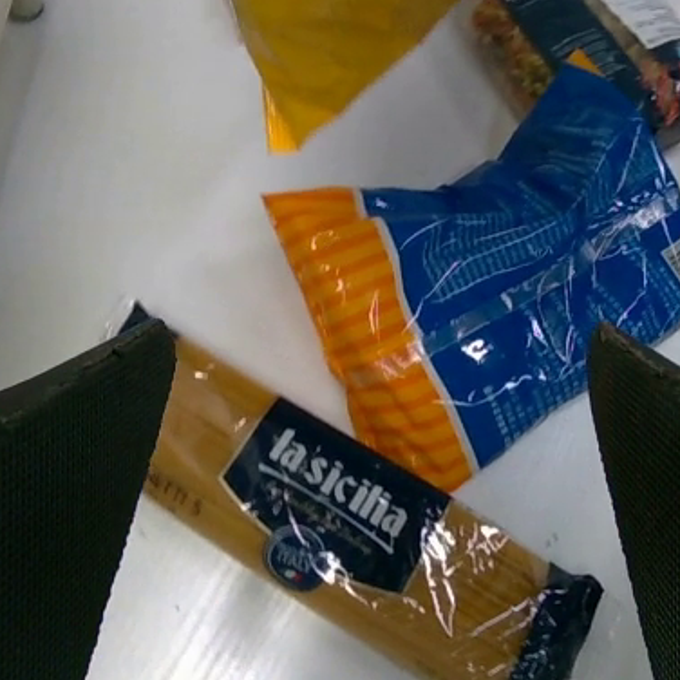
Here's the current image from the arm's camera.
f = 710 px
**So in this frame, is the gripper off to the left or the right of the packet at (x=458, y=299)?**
left

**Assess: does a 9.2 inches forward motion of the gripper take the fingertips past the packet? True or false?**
true

